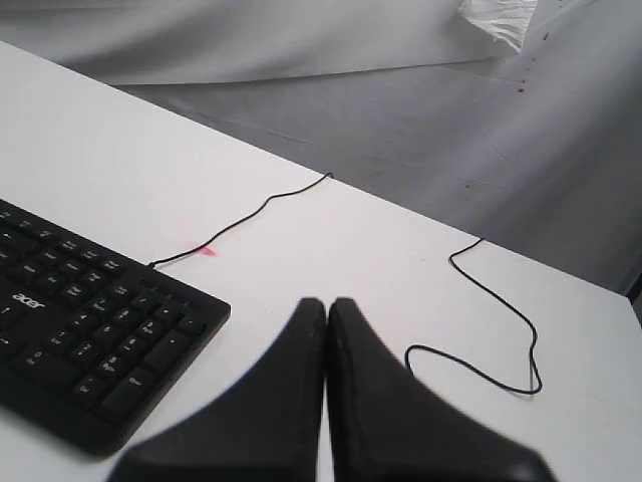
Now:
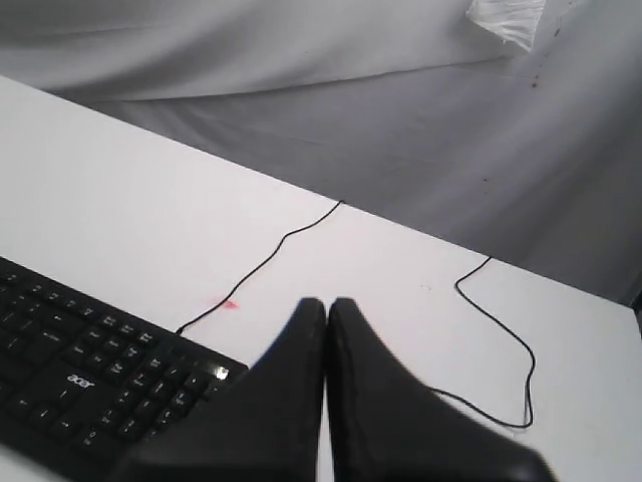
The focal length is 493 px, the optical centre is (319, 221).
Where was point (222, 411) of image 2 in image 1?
on the gripper
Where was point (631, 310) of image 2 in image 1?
[627, 300]
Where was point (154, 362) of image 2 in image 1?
[120, 289]
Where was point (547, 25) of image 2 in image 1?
[536, 30]
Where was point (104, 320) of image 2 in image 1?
[63, 244]
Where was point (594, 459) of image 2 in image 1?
[607, 431]
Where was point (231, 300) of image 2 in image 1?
[209, 247]
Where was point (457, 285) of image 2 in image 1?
[452, 259]
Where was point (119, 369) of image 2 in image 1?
[77, 291]
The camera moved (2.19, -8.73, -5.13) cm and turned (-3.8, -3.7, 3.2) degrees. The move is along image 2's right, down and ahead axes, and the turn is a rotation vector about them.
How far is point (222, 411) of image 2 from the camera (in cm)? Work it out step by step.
In image 1: it moves with the camera, so can't triangulate
Estimated depth: about 6.7 cm
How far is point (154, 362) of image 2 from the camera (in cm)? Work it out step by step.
In image 1: (120, 289)
Lens distortion: small
With the camera's turn undone = (120, 289) rotated by (3.8, 3.7, -3.2) degrees = (160, 265)
Shift in y = 265 - 362 = -97 px
Pixels from centre = 265 - 221 = 44 px
Depth = (focal length * move down - pixels from centre * move ahead) / shift = (493 * (-8.73) - 44 * (-5.13)) / (-97) = (-4303.89 - (-225.72)) / (-97) = -4078.17 / (-97) = 42.0 cm
